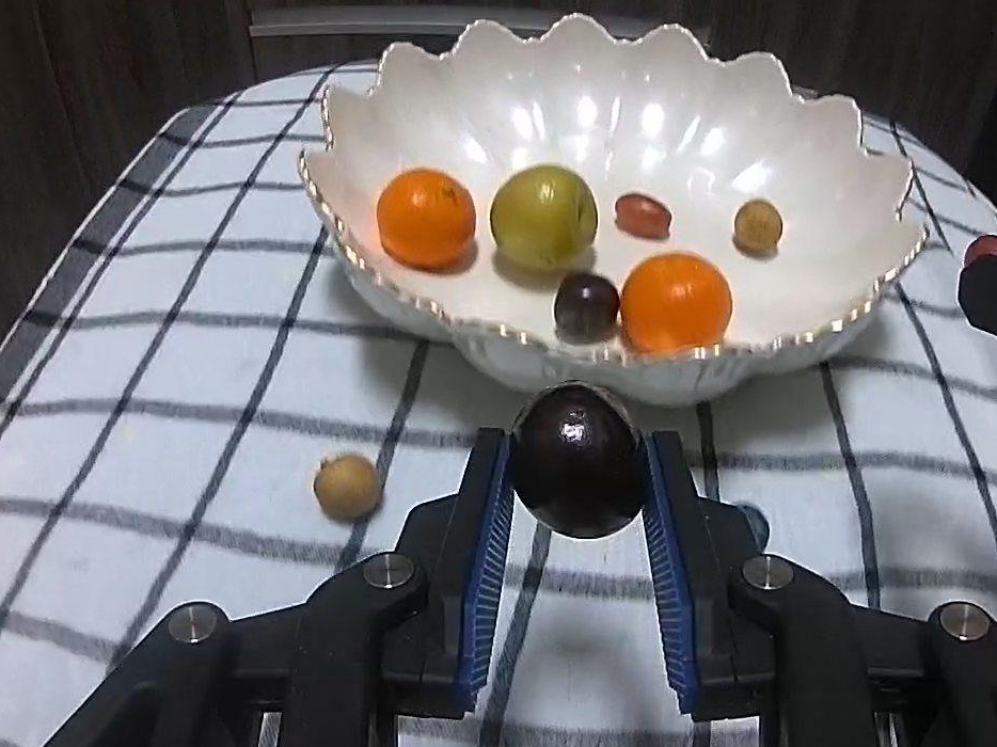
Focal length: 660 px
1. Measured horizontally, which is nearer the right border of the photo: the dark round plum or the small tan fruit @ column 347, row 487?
The dark round plum
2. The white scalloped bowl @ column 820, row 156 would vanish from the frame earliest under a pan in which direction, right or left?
Left
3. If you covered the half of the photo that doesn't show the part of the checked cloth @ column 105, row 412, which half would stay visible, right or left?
Left
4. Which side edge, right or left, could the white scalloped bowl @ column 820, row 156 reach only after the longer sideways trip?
Left
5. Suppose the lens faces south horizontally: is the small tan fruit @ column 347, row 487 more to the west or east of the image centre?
East
